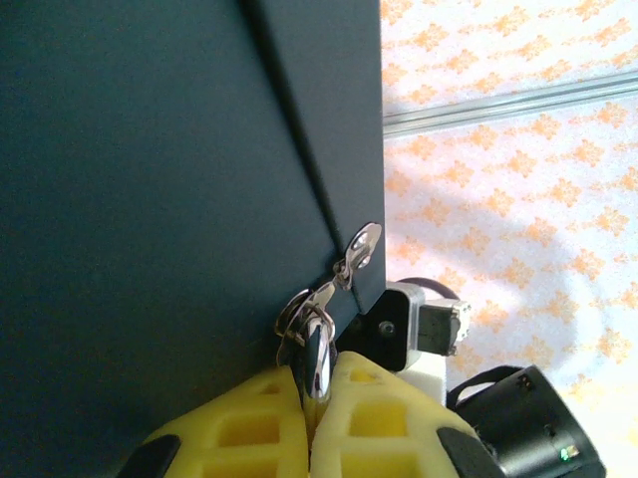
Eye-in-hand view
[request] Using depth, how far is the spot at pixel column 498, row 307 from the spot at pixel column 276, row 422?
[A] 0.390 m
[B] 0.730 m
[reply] [B]
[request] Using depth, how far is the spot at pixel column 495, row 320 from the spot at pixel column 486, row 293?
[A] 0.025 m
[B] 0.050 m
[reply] [B]
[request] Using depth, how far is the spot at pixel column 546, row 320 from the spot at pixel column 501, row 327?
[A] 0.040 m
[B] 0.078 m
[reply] [B]
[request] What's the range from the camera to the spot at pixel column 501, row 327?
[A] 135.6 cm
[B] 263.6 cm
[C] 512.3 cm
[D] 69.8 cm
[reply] [D]
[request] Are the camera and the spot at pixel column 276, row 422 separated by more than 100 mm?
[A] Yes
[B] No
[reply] [B]
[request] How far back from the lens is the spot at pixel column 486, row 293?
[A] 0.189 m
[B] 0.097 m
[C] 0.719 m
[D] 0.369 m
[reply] [C]
